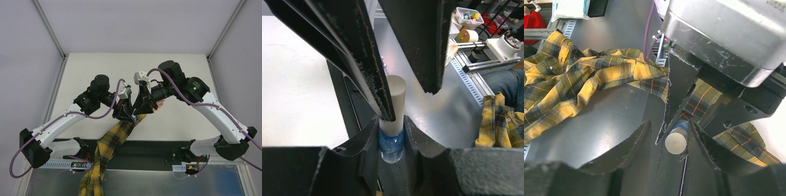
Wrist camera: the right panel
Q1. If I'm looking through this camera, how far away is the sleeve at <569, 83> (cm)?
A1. 58.1 centimetres

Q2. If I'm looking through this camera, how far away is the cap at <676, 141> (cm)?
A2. 14.4 centimetres

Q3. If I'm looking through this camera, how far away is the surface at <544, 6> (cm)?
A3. 214.1 centimetres

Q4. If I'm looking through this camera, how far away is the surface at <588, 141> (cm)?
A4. 57.3 centimetres

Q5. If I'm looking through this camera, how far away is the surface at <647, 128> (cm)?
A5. 13.0 centimetres

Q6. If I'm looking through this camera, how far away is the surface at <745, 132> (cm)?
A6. 41.5 centimetres

